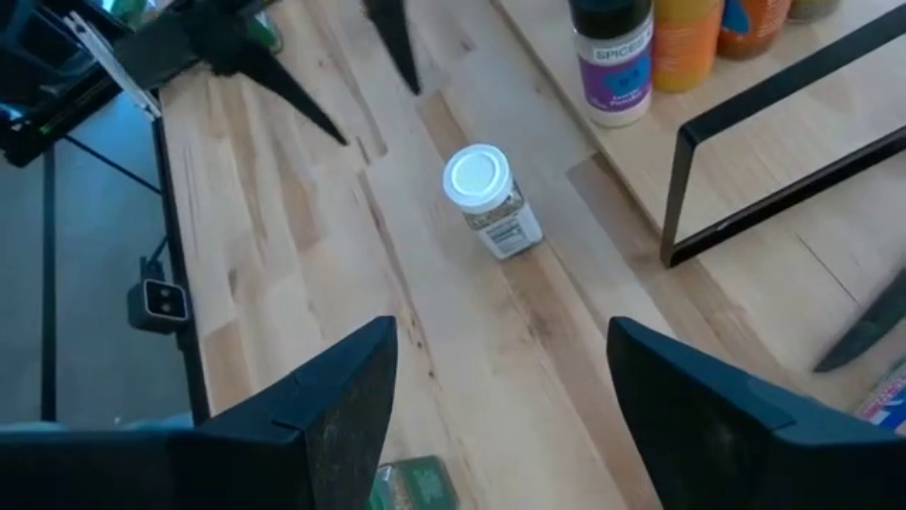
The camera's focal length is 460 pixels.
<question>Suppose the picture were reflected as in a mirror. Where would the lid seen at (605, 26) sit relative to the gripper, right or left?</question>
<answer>left</answer>
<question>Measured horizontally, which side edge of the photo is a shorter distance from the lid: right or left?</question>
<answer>right</answer>
